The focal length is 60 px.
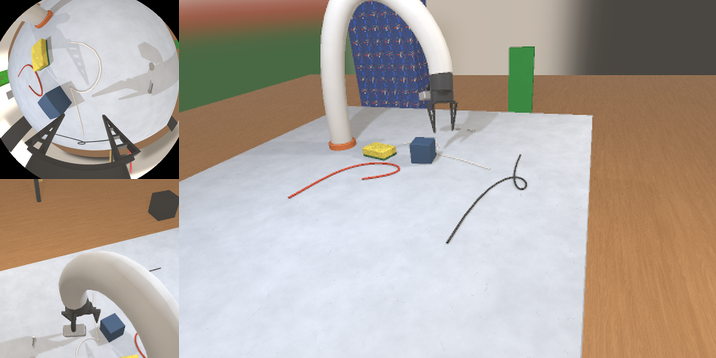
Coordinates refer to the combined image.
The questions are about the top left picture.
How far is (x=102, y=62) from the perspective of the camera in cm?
12.8

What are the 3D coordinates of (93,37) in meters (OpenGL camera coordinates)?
(0.008, 0.120, -0.109)

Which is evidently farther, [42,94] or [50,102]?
[42,94]

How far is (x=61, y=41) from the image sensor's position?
122 mm

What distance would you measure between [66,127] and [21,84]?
1.244 feet

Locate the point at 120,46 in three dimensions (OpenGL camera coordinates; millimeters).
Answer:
(69, 95, -106)

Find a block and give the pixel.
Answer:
(54, 102)

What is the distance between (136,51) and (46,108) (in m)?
0.258

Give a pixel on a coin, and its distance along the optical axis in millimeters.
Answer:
(151, 66), 99 millimeters

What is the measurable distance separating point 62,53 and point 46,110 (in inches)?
6.14

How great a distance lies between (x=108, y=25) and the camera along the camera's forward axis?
3.51 inches

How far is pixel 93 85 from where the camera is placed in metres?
0.149

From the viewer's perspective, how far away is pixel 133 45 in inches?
3.82

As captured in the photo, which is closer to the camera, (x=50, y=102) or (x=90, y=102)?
(x=50, y=102)

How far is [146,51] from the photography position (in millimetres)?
91

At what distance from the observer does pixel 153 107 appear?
5.26 inches

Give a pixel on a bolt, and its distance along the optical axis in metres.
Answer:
(151, 89), 0.115 metres

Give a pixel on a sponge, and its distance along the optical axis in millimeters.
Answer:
[40,55], 115 millimeters

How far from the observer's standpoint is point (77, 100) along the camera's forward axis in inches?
6.76

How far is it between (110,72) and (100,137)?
272 mm
